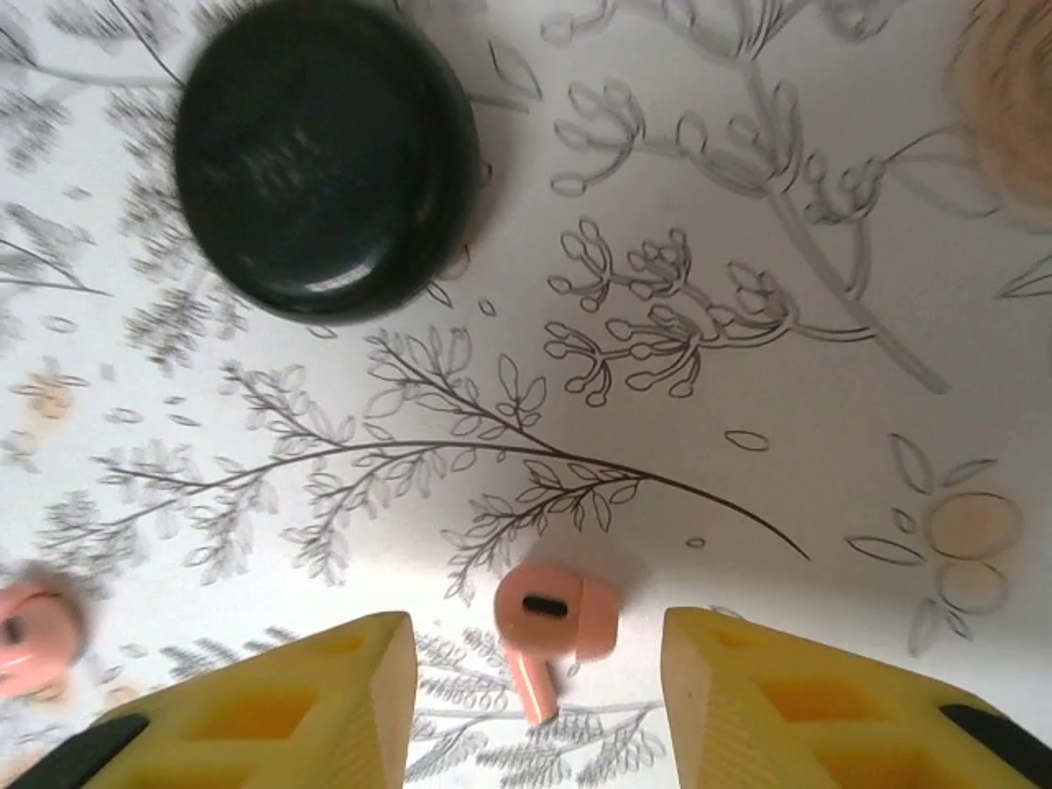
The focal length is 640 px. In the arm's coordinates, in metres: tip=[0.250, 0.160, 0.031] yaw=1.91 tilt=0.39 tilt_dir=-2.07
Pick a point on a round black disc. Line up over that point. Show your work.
Round black disc: at (326, 156)
Going straight down, the gripper lands at: (557, 599)
Gap right in the image ≈ -0.030 m
Gap up in the image ≈ 0.070 m
Image right, in the arm's axes = (cos(yaw), sin(yaw)) = (cos(1.91), sin(1.91)) = (-0.333, 0.943)
Image up, in the arm's axes = (-sin(yaw), cos(yaw)) = (-0.943, -0.333)
Move = gap right × image right + gap up × image up = -0.030 × (-0.333, 0.943) + 0.070 × (-0.943, -0.333) = (-0.056, -0.052) m
Goal = tip + move = (0.250, 0.160) + (-0.056, -0.052) = (0.194, 0.108) m
Length of the move = √((-0.056)² + (-0.052)²) = 0.076 m
Lined up before moving (within 0.02 m)? 0.076 ≥ 0.02, so no
